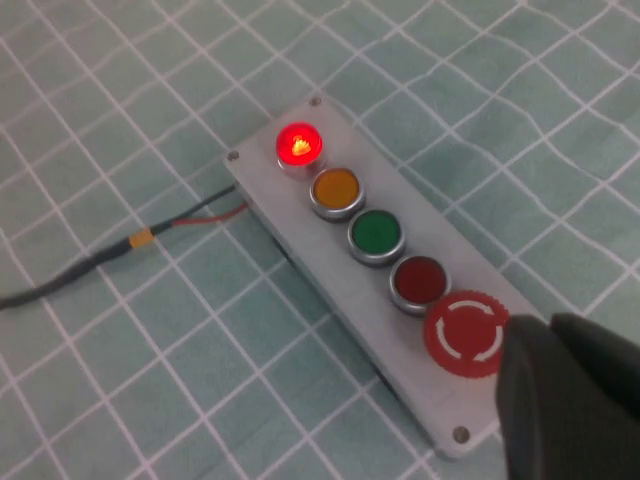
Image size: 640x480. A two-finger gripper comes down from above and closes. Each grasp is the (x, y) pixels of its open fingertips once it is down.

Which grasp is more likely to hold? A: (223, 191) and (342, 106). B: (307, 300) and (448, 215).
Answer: B

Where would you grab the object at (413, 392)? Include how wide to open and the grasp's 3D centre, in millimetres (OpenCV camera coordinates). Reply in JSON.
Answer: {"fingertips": [[312, 307], [444, 212]], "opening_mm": 90, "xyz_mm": [37, 7, 326]}

